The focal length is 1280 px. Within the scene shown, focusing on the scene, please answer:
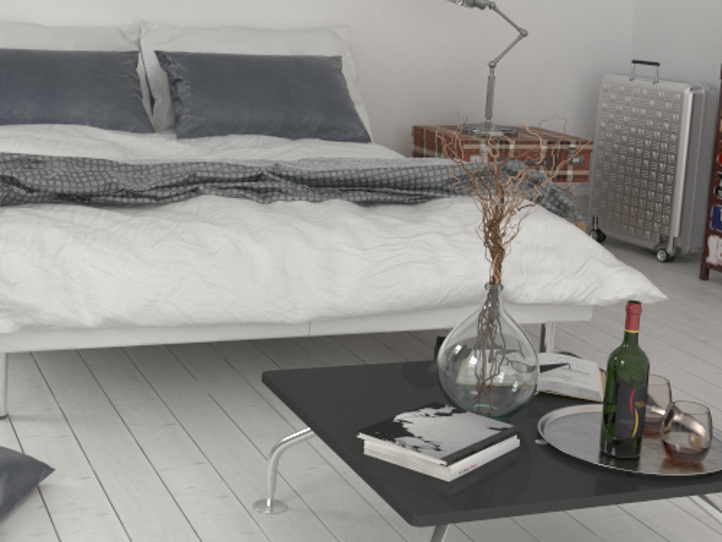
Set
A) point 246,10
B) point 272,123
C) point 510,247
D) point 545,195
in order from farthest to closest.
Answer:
point 246,10
point 272,123
point 545,195
point 510,247

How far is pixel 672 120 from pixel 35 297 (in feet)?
11.5

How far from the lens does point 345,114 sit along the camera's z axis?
521cm

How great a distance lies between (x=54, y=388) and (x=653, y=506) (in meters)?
1.68

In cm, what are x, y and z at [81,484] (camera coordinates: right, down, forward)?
(-65, 50, 301)

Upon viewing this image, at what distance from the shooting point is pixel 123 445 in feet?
10.7

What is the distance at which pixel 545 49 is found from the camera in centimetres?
630

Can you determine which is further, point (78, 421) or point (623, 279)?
point (623, 279)

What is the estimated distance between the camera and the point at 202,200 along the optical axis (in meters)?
3.76

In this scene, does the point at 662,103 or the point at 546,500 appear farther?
the point at 662,103

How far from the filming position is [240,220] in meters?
3.57

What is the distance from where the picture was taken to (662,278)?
18.4 ft

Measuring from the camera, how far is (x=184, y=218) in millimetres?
3559

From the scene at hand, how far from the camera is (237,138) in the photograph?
5.02m

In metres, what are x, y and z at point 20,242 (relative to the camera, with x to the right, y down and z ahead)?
(-0.87, -0.07, 3.27)

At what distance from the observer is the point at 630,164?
6.03 metres

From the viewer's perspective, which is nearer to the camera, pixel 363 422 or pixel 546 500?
pixel 546 500

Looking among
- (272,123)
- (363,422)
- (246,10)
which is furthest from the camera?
(246,10)

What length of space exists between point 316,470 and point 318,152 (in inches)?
68.0

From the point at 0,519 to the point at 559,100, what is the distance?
4270 mm

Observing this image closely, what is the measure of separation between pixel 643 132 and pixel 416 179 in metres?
2.22

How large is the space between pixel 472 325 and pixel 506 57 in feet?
12.5

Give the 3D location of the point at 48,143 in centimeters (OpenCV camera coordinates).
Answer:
(-112, -45, 453)
